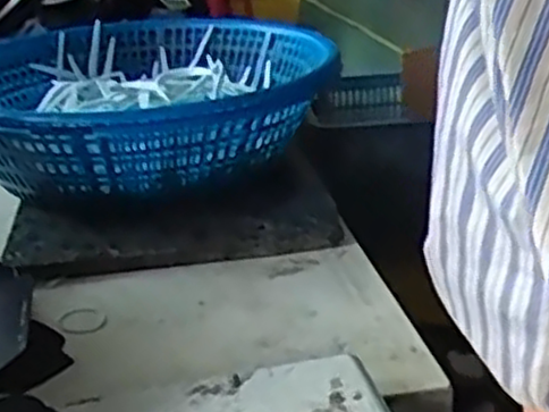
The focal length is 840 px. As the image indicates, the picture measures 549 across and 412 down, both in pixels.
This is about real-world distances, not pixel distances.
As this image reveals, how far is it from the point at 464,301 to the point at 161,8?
3.582ft

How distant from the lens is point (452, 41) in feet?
0.94

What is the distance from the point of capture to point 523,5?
0.759 ft

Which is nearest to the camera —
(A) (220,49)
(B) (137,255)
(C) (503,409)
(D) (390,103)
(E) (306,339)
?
(E) (306,339)

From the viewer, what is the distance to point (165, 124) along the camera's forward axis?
2.928ft

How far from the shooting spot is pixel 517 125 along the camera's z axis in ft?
0.76

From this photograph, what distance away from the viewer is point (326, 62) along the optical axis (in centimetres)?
100.9

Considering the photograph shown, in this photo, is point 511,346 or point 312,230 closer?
point 511,346

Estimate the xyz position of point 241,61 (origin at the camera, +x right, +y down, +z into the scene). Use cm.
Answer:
(-4.9, -21.2, 122.9)

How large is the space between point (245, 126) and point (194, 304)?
0.727ft

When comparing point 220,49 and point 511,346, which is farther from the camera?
point 220,49

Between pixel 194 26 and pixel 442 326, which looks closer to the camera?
pixel 194 26

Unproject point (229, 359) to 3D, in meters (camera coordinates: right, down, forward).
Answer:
(-0.040, 0.135, 0.745)

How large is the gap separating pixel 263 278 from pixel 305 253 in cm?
7.2

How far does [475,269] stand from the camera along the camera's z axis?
0.982ft

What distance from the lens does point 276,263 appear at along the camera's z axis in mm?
896

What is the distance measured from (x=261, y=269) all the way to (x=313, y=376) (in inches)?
10.04

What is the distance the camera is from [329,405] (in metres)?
0.61

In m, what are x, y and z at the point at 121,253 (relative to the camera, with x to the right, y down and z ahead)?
(-0.165, 0.052, 0.906)

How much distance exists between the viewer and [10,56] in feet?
4.01

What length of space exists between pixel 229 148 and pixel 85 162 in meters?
0.16

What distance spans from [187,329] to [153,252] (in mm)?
130

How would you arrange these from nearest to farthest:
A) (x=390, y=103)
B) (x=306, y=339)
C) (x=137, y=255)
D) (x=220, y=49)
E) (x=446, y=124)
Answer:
(x=446, y=124) < (x=306, y=339) < (x=137, y=255) < (x=220, y=49) < (x=390, y=103)
